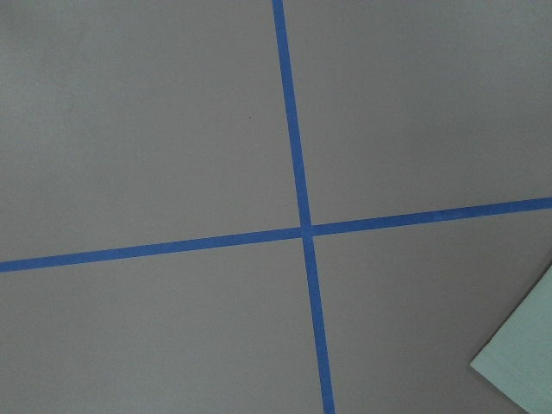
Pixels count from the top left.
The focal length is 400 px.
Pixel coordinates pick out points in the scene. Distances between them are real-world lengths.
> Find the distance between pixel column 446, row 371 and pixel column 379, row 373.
~57 millimetres
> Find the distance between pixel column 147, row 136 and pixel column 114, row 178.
~49 millimetres
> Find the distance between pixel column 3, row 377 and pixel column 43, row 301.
~81 millimetres
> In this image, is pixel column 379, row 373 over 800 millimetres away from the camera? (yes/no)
No
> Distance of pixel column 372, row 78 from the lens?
~354 millimetres
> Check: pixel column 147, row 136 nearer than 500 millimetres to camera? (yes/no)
Yes
